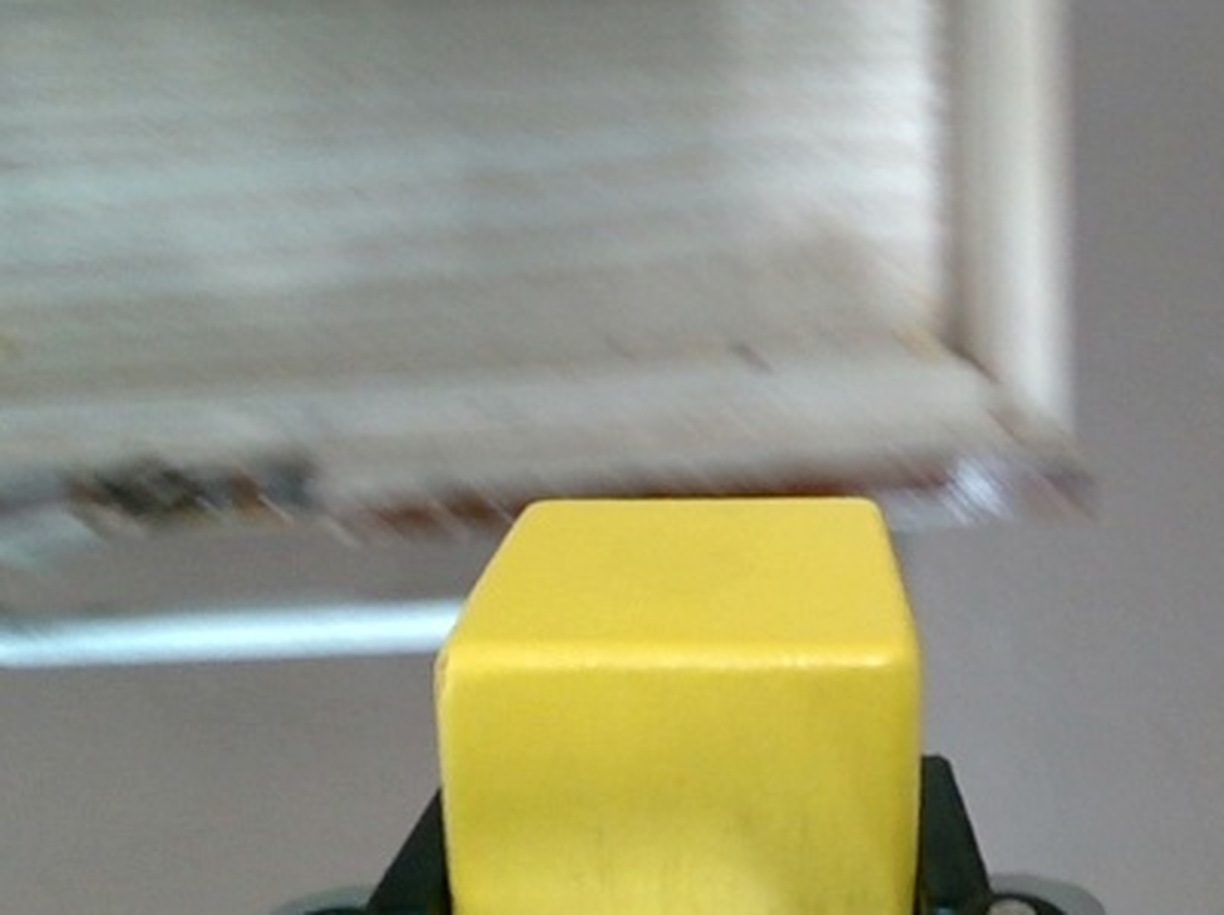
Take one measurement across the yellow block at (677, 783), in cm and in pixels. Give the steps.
Physical span ≈ 4.9 cm
Endpoints: (447, 783), (917, 783)
Span in the image = 917 - 447 = 470 px
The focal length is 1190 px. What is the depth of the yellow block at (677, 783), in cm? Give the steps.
Depth = focal length · physical span / span in the image = 1190 · 4.9 / 470 = 12.4 cm
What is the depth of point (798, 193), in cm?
27.8
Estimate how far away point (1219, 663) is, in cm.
40.4
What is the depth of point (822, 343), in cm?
28.2
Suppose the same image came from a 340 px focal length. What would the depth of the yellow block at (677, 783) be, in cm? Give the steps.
Depth = focal length · physical span / span in the image = 340 · 4.9 / 470 = 3.5 cm
